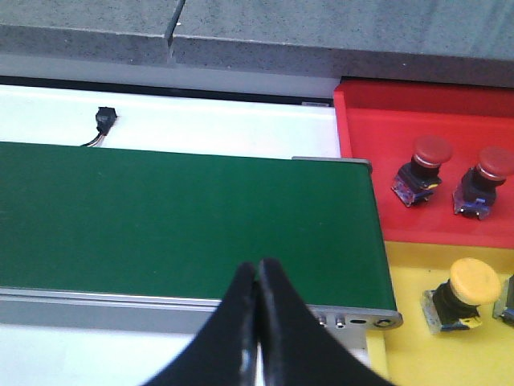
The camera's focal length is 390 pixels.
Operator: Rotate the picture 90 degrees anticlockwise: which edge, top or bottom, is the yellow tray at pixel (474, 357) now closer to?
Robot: Top.
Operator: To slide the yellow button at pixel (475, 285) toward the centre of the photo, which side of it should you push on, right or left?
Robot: Right.
